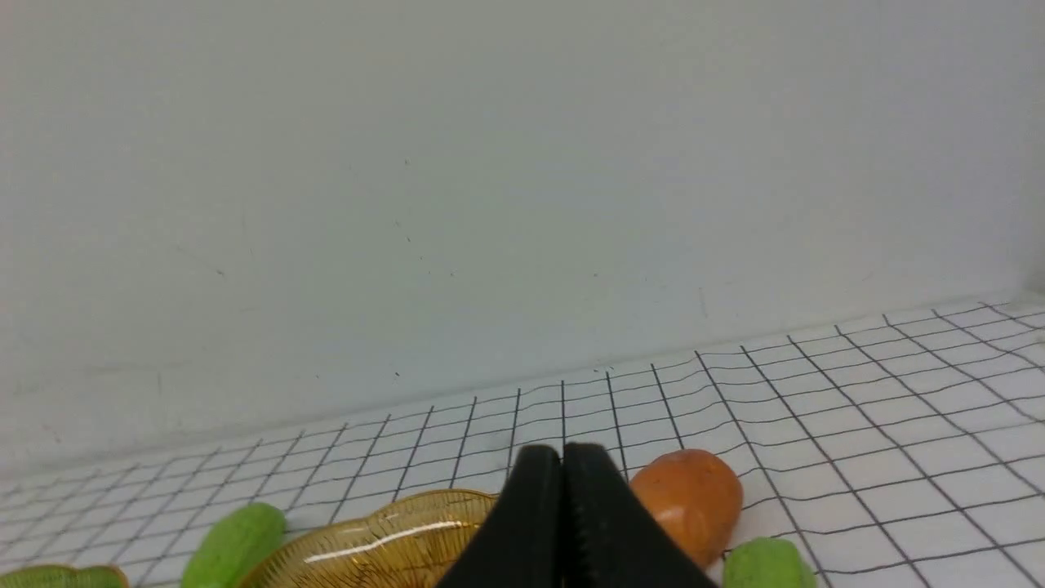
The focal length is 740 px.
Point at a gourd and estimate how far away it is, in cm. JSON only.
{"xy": [687, 488], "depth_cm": 43.4}
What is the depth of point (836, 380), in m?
0.658
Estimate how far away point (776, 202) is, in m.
0.756
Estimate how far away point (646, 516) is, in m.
0.092
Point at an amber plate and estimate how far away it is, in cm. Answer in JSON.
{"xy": [389, 550], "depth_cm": 49.8}
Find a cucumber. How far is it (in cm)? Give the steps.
Pixel: (763, 562)
Edges: (726, 562), (804, 562)
Size in the image = 804 − 726 = 78 px
Real size ≈ 3.8 cm
Distance = focal length × real size / size in the image = 740 × 3.8 / 78 = 36.1 cm
